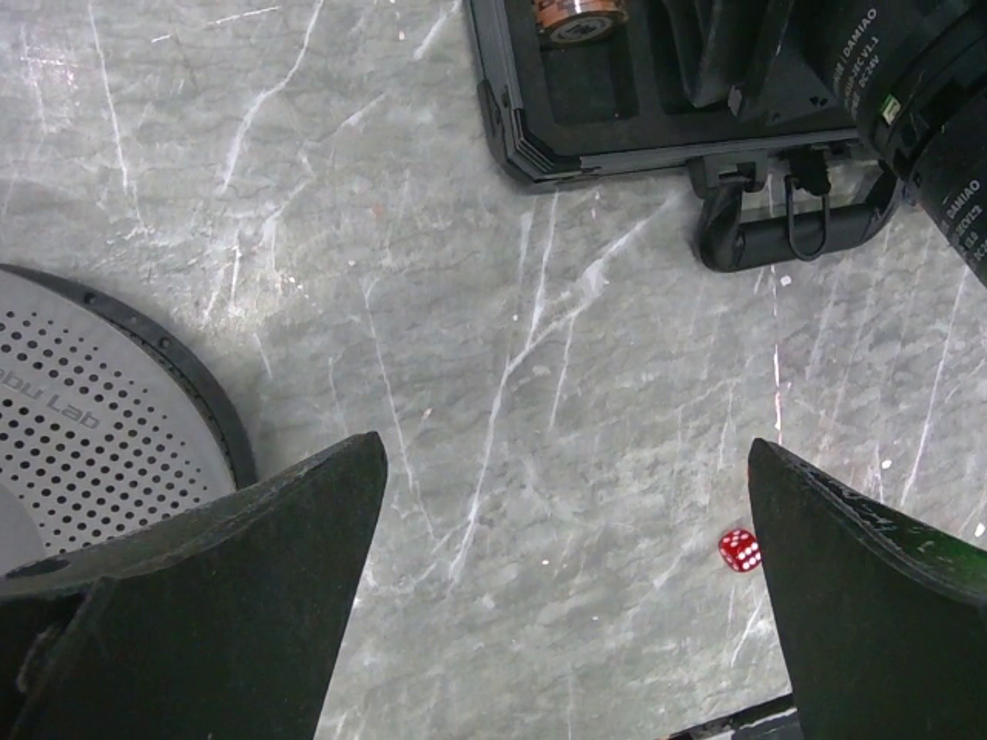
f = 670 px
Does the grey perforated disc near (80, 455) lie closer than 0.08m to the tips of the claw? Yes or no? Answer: No
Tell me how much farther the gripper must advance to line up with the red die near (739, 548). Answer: 85mm
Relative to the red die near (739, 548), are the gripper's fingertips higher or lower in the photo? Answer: Higher
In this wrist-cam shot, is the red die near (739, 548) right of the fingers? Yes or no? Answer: Yes
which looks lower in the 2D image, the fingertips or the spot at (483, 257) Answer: The fingertips
